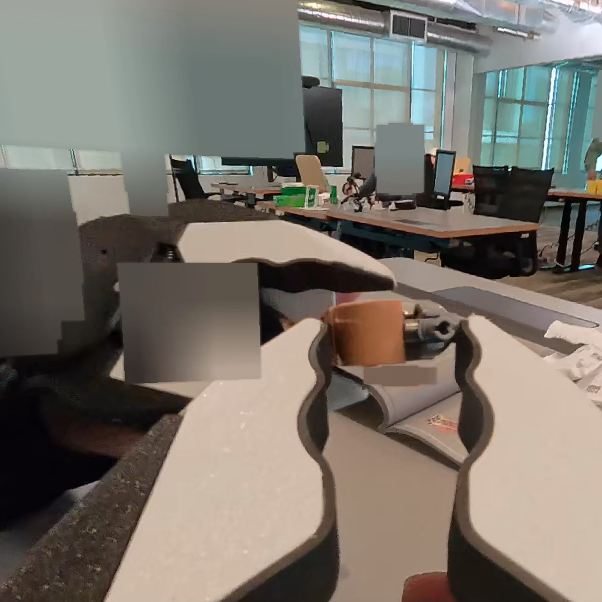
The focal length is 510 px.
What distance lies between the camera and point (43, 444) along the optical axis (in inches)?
10.47

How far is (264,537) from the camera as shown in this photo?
0.229 feet

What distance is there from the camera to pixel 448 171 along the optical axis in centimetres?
365.4

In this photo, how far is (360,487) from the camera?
0.32 m

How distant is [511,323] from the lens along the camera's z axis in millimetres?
625

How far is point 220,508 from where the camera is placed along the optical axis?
0.248 ft

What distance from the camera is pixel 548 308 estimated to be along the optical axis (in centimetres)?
68.6

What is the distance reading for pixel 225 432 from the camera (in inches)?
3.57
